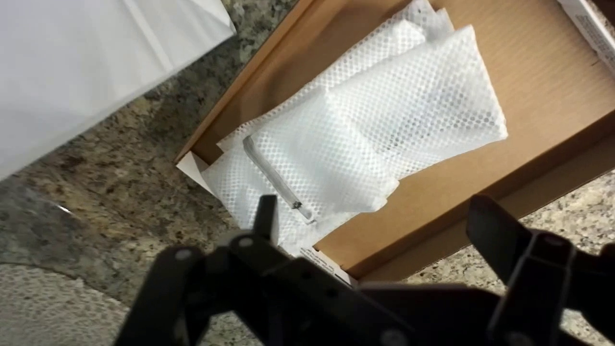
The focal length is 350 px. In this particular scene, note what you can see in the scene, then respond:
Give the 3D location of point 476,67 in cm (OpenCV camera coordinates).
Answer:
(15.5, -9.8, 32.7)

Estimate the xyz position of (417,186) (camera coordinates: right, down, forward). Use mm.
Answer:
(136, 16, 443)

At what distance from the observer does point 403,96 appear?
359 millimetres

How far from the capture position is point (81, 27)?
194 millimetres

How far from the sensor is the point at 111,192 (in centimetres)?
52.3

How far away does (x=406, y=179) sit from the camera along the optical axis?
439 millimetres

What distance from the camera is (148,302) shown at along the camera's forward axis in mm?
88

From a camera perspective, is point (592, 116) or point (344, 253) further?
point (344, 253)

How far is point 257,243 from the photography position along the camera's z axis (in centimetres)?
11.5

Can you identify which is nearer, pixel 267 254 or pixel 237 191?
pixel 267 254

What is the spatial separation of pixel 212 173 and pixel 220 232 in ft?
0.414

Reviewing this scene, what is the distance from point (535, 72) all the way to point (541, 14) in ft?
0.180

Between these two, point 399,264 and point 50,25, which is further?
point 399,264

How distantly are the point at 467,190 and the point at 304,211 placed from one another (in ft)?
0.668

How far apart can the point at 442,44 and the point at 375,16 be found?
7.0cm

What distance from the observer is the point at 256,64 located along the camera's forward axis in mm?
383

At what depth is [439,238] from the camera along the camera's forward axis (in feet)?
1.565

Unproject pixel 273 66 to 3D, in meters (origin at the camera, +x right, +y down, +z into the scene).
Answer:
(-0.040, -0.118, 0.386)

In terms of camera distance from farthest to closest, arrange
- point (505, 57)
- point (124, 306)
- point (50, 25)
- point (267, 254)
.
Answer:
point (124, 306), point (505, 57), point (50, 25), point (267, 254)

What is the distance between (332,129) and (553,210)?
30.1 centimetres

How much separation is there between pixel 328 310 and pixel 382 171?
338mm

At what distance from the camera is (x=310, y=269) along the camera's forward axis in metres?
0.095

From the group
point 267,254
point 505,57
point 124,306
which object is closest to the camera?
point 267,254
